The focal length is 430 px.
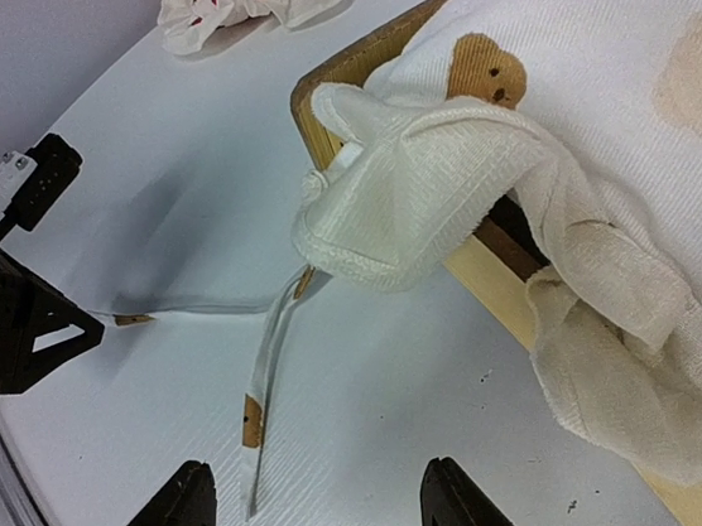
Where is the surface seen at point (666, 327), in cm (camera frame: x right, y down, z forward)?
(9.4, 1.9, 10.5)

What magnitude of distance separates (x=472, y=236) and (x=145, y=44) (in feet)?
1.54

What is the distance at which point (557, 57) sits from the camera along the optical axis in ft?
0.39

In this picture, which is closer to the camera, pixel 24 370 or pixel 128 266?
pixel 24 370

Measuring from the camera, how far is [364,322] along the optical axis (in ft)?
0.82

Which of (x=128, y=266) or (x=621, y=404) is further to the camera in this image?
(x=128, y=266)

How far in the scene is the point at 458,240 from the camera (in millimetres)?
111

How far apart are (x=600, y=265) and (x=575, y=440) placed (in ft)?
0.45

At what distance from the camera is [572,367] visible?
12.6 cm

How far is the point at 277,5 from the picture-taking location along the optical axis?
0.35 meters

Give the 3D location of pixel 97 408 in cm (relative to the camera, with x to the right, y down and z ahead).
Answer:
(-17.4, 10.2, 25.4)

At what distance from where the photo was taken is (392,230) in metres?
0.13

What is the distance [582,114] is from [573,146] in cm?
1.1

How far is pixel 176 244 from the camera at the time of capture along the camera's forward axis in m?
0.30

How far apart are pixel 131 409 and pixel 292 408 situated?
0.369 feet

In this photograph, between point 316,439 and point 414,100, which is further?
point 316,439

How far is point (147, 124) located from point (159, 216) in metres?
0.12

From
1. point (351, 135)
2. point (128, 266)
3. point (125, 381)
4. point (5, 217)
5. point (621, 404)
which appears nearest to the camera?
point (621, 404)

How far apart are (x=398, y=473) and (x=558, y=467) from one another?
0.09 metres

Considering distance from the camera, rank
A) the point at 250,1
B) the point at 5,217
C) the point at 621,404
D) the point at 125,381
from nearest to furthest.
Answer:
the point at 621,404, the point at 5,217, the point at 125,381, the point at 250,1

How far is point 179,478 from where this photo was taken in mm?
79

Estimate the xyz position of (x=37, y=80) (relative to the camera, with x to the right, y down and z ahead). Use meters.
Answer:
(-0.357, -0.212, 0.376)

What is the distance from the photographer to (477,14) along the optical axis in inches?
5.19
